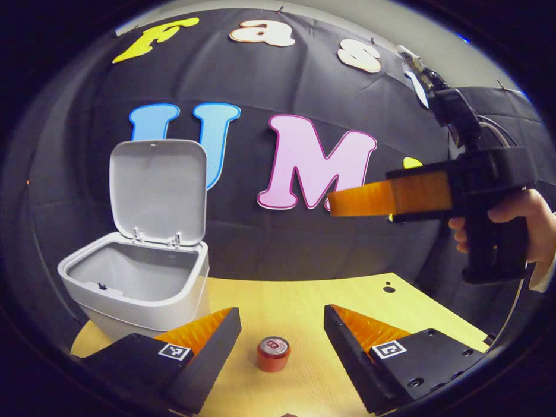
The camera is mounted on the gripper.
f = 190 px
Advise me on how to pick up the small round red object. Grip it gently by its sides.
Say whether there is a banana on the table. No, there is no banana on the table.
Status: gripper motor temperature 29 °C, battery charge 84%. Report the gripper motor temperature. The gripper motor temperature is 29 °C.
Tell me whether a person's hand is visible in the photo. Yes, on the right.
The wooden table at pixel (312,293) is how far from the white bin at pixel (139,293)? around 55.9 cm
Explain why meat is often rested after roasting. Resting lets the juices settle back into the meat so that it stays moist when cut.
